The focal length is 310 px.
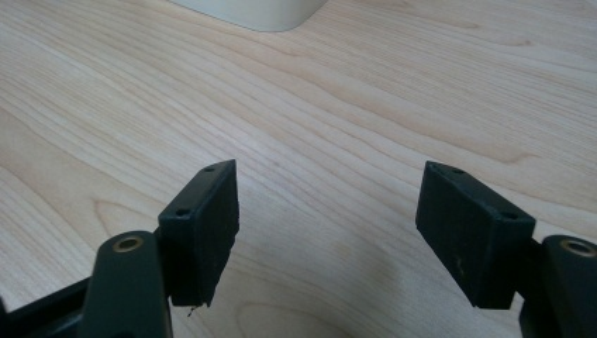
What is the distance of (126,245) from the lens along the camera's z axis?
6.6cm

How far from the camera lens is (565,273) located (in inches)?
2.18

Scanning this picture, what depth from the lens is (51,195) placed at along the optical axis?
130 mm

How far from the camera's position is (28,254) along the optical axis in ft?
0.379

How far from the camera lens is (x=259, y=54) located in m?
0.185

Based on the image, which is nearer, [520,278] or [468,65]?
[520,278]

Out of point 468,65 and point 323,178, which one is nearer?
point 323,178

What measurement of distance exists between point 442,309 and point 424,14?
0.193 meters

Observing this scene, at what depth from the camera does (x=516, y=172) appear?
0.140 m

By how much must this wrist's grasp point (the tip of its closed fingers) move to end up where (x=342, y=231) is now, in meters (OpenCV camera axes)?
(0.009, 0.019, 0.011)

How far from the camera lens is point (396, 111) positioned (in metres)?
0.160

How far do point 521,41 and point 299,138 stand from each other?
0.167 meters

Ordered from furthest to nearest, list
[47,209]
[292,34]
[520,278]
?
[292,34]
[47,209]
[520,278]

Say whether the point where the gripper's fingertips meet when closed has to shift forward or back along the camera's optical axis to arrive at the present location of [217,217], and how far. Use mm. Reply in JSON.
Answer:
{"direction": "back", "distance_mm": 32}

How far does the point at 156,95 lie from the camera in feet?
0.538

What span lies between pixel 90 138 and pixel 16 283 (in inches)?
2.65

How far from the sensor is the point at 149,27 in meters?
0.199

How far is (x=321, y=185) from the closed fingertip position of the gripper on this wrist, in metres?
0.023

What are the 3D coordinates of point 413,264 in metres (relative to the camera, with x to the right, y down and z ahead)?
(0.044, 0.036, 0.116)

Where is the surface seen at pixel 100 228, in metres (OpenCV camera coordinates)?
(-0.079, 0.024, 0.122)

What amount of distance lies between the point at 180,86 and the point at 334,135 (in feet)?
0.292

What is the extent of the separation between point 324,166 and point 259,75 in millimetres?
71

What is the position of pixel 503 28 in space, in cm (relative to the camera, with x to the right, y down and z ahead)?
(13.9, -9.4, 20.5)

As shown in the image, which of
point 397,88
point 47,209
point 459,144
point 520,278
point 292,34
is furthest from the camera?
point 292,34

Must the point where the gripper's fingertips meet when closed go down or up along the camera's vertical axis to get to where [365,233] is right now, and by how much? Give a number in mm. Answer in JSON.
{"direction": "down", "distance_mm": 19}

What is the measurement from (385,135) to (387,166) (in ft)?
0.061

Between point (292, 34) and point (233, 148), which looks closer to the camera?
point (233, 148)
